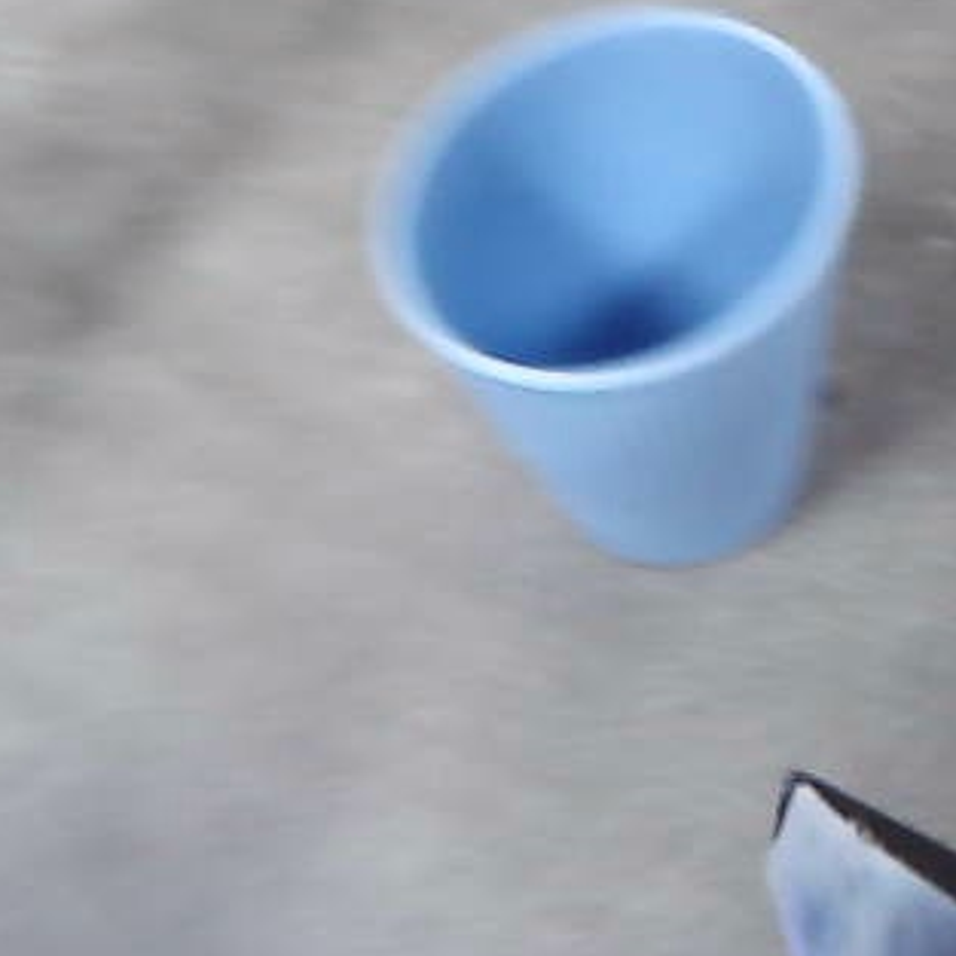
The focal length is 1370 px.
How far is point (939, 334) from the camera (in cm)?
32.7
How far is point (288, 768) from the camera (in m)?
0.339
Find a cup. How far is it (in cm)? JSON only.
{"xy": [615, 215], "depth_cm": 30.5}
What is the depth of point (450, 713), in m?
0.331
